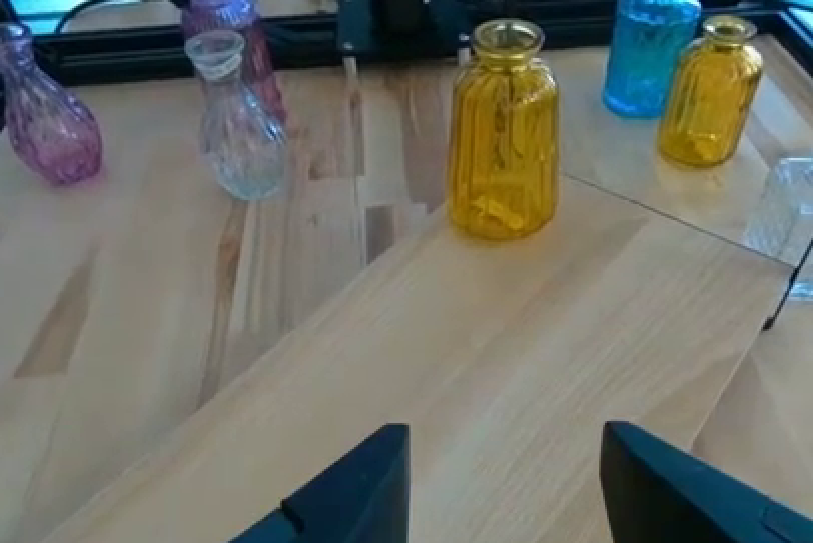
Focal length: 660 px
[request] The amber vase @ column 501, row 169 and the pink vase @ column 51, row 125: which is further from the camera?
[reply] pink vase
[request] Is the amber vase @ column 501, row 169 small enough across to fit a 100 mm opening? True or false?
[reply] true
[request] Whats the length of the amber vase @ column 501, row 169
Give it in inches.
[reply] 4.5
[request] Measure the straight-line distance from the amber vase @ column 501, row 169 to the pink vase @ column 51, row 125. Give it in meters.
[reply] 0.350
